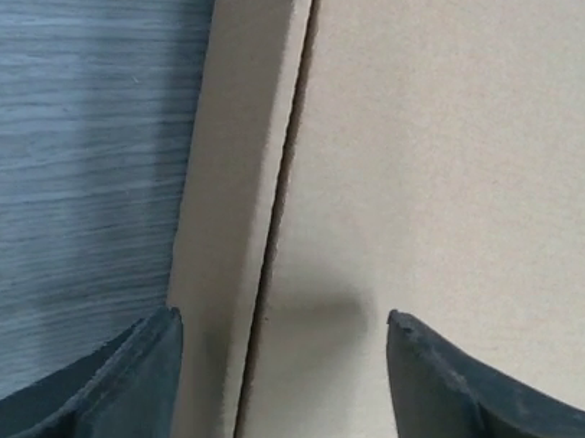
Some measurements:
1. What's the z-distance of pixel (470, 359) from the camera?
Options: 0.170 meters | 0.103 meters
0.103 meters
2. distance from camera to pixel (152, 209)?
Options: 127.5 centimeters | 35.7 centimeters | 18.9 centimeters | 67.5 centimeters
18.9 centimeters
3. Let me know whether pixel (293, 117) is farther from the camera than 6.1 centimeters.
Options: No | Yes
Yes
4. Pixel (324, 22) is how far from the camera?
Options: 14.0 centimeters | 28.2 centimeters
14.0 centimeters
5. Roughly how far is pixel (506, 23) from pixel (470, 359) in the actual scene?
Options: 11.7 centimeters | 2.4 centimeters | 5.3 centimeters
11.7 centimeters
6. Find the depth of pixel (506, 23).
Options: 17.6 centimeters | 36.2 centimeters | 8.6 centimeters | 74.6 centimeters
17.6 centimeters
